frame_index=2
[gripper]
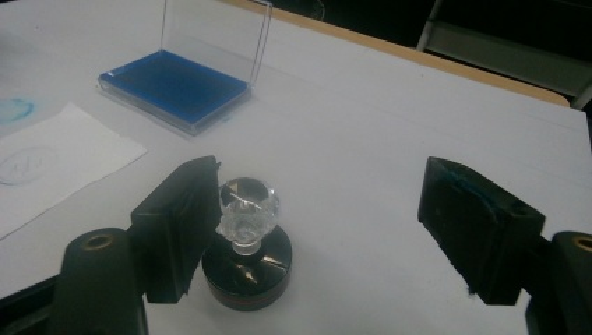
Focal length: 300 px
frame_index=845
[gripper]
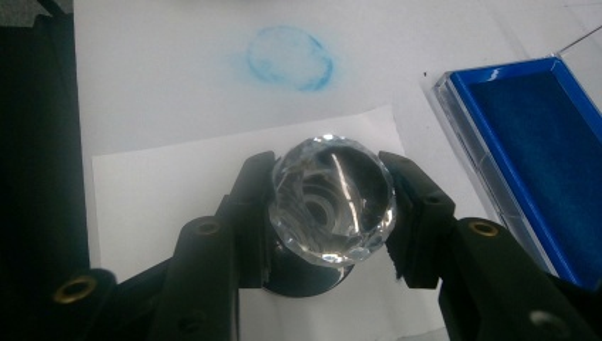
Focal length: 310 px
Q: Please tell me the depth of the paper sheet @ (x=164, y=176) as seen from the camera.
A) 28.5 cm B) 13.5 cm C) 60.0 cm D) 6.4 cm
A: B
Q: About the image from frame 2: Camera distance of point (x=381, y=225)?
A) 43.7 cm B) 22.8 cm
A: B
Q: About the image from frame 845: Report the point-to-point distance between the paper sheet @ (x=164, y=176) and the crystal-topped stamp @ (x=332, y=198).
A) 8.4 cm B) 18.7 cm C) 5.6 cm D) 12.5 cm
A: A
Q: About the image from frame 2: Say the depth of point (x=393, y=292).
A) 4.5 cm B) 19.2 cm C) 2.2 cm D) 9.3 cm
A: B
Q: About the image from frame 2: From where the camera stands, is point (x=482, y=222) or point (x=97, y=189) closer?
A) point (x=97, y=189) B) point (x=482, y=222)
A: B
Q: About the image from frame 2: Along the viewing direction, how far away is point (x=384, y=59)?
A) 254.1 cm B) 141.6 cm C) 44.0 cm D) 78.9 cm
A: C
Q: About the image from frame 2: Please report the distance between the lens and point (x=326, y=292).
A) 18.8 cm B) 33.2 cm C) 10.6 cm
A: A
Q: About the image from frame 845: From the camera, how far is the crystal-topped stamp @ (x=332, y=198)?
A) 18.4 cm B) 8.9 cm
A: B
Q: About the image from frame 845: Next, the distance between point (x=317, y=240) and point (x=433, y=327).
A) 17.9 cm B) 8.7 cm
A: B
